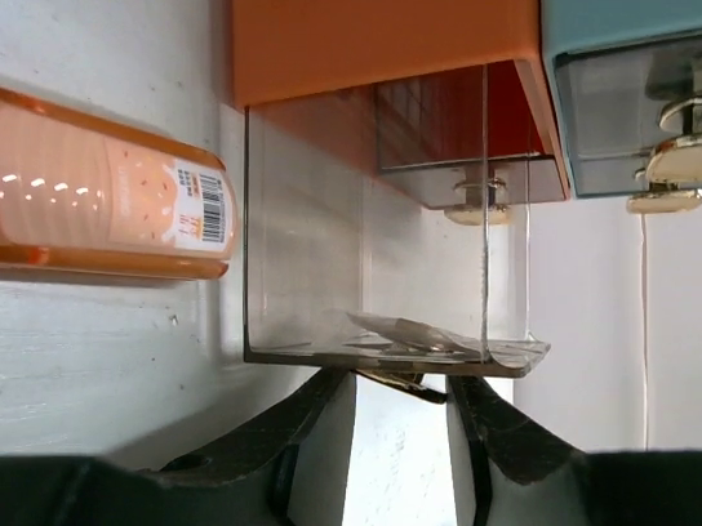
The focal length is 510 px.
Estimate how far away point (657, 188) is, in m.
0.185
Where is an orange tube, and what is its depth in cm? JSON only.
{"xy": [110, 186], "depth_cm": 7.8}
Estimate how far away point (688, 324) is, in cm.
52.2
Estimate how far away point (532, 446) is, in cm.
7.9
